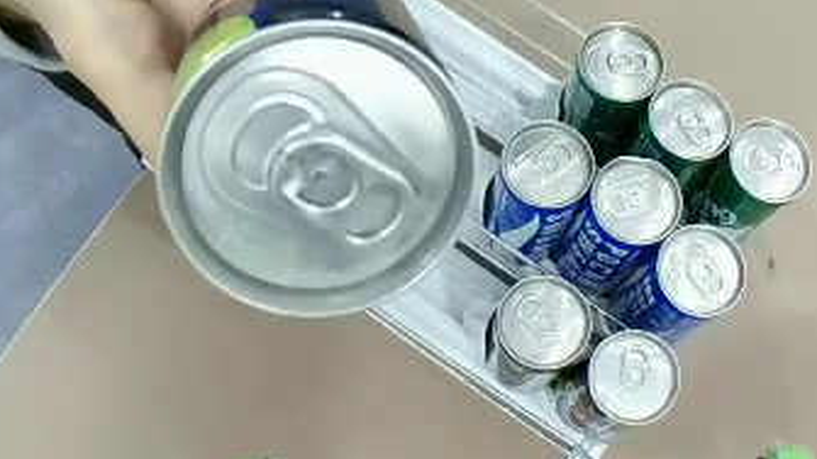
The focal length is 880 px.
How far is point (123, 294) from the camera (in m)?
0.564
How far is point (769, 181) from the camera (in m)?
0.493
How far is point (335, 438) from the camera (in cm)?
55.4
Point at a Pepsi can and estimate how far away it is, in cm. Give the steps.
Pixel: (540, 184)
Opposite edges: (497, 166), (578, 207)
Apparent size = sqrt((578 - 497)^2 + (207 - 166)^2) = 91 px
Actual size ≈ 4.9 cm
Distance = focal length * actual size / apparent size = 880 * 4.9 / 91 = 47.4 cm
